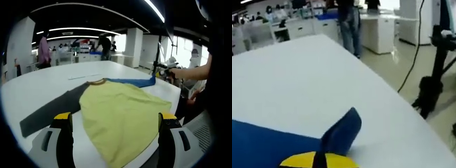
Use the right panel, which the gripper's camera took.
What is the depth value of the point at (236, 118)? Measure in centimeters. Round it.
That's 25 centimeters.
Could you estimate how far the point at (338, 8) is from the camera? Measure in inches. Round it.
Depth: 80 inches.
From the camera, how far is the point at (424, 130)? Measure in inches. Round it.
8 inches or so.
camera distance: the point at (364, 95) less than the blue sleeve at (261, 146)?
no
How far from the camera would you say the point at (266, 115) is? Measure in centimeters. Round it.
That's 26 centimeters.
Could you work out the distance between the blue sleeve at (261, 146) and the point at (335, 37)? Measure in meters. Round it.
Close to 2.28 meters.
